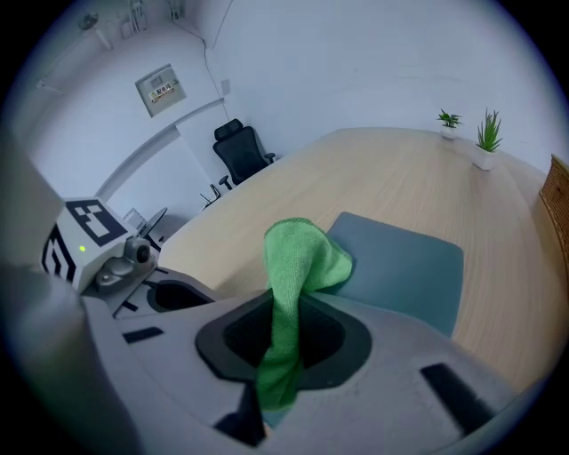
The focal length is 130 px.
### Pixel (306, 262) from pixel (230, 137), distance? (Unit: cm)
178.1 centimetres

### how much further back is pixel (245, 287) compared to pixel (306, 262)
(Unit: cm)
6.1 centimetres

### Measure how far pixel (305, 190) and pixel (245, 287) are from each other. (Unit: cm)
21.2 centimetres

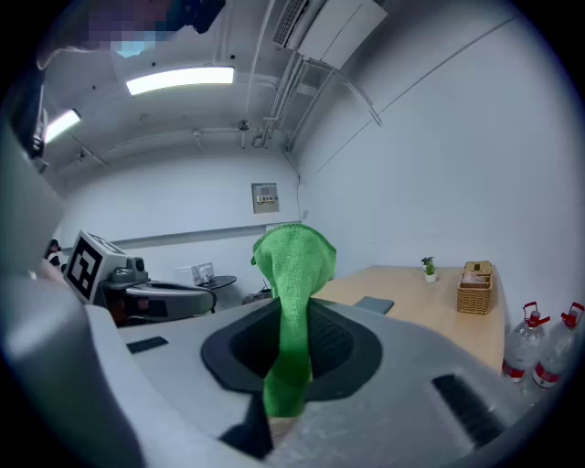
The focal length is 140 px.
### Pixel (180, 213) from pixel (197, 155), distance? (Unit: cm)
112.8 centimetres

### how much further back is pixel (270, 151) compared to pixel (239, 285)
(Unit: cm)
50.2 centimetres

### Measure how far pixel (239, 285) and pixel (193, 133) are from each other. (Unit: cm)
265.6 centimetres

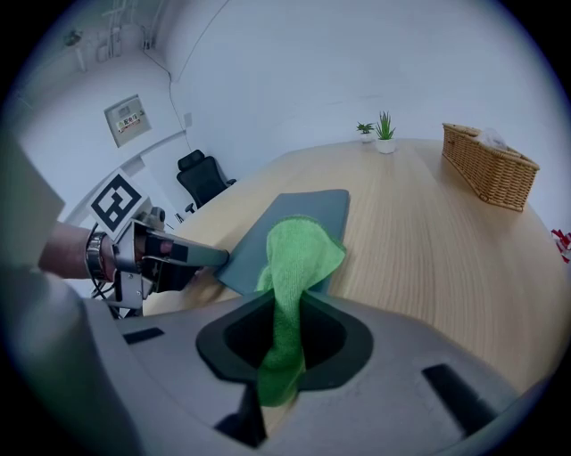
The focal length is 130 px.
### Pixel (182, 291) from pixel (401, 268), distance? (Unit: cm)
31.6 centimetres

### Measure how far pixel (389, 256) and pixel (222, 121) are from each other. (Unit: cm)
159.2 centimetres

